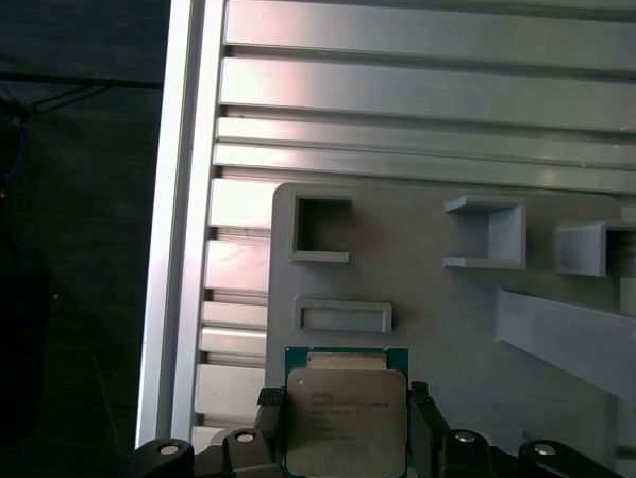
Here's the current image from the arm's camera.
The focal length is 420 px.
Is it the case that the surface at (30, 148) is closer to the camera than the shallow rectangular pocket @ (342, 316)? No
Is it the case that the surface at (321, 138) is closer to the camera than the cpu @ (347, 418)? No
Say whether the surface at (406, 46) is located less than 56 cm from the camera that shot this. Yes
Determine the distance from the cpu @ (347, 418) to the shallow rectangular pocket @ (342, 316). About 104 mm
